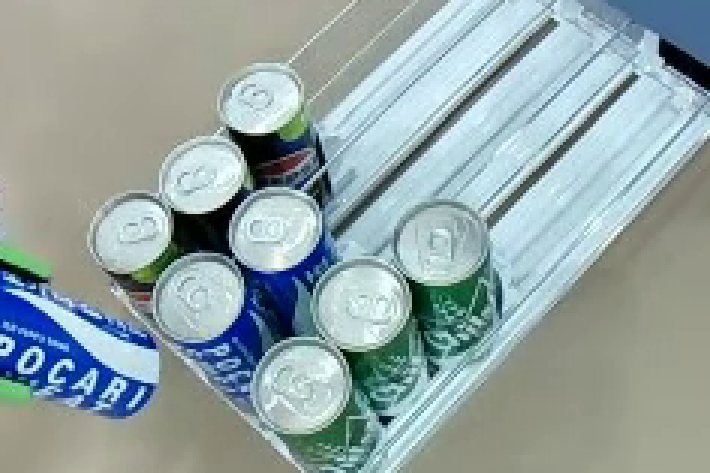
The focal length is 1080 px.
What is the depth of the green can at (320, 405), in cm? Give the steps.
Real span ≈ 4.5 cm
Edge pixels: (284, 439), (350, 378)
Span in pixels = √((350 - 284)² + (439 - 378)²) = 90 px
Distance from the camera = focal length · real span / span in pixels = 1080 · 4.5 / 90 = 54.0 cm
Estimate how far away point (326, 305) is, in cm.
55.4
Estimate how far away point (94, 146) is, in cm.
75.9
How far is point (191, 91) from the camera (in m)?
0.77
